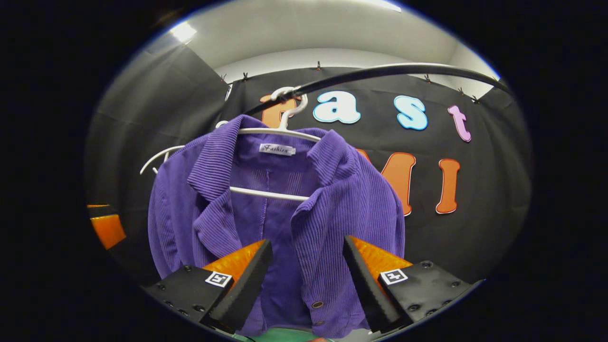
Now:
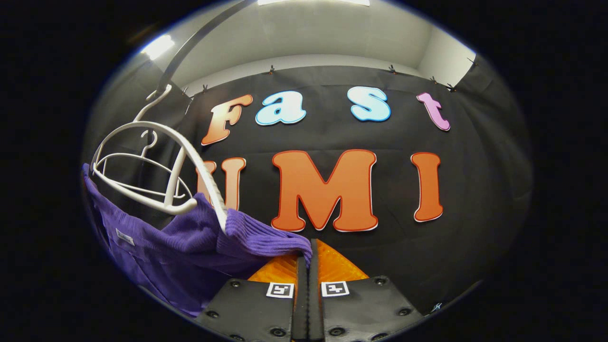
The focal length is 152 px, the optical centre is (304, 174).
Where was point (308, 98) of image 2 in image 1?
[361, 101]
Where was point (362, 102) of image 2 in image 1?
[406, 111]
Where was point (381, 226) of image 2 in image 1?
[412, 214]
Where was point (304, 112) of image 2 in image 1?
[359, 114]
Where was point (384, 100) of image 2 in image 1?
[423, 111]
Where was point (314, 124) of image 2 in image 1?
[367, 126]
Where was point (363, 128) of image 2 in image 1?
[406, 135]
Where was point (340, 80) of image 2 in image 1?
[387, 87]
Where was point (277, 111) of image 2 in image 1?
[334, 110]
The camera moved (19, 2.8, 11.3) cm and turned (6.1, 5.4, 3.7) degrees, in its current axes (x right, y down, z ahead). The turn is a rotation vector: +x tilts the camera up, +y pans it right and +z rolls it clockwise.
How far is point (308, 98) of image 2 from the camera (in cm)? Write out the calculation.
Match in image 1: (361, 101)
Lens distortion: too large to triangulate
Depth ≈ 64.3 cm
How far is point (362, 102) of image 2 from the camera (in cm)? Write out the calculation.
Match in image 1: (406, 111)
Lens distortion: too large to triangulate
Depth ≈ 58.7 cm
